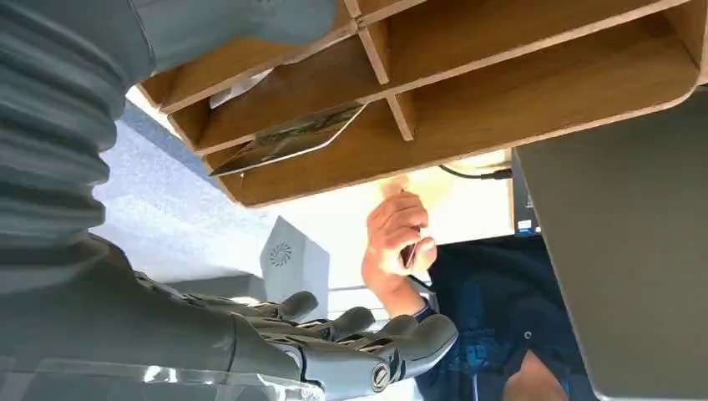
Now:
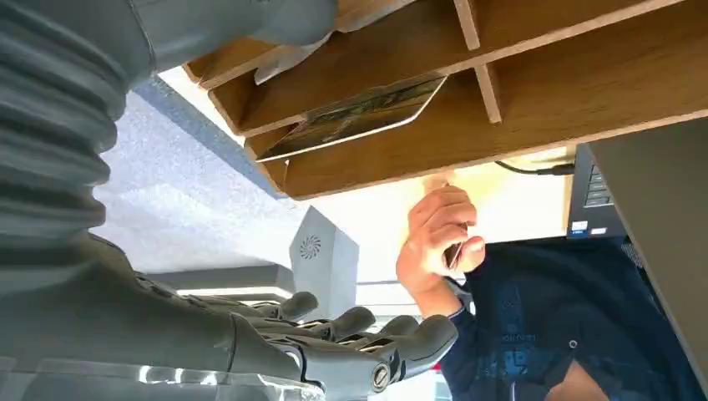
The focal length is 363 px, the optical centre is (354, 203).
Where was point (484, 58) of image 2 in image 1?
[394, 90]
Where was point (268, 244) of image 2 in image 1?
[238, 253]
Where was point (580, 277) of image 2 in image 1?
[533, 273]
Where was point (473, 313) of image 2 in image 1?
[437, 311]
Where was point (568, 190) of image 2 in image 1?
[510, 192]
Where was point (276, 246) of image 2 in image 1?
[246, 256]
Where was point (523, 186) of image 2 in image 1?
[469, 190]
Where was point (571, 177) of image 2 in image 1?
[511, 181]
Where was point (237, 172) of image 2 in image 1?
[205, 182]
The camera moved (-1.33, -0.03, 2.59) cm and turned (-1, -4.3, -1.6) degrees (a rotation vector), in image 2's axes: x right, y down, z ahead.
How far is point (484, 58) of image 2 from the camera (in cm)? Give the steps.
Match in image 1: (394, 90)
Lens distortion: small
Without the rotation = (394, 90) rotated by (1, 4.3, 1.6) degrees = (425, 83)
Parallax in x = 425 - 484 = -59 px
Pixels from centre = 425 - 354 = 71 px
Depth = (focal length × move right - pixels from centre × move ahead) / parallax = (363 × (-1.33) - 71 × 2.59) / (-59) = (-482.79 - 183.89) / (-59) = -666.68 / (-59) = 11.3 cm
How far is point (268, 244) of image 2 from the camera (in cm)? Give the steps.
Match in image 1: (238, 253)
Lens distortion: small
Without the rotation = (238, 253) rotated by (1, 4.3, 1.6) degrees = (266, 243)
Parallax in x = 266 - 268 = -2 px, too small to triangulate
Depth ≈ 295.7 cm
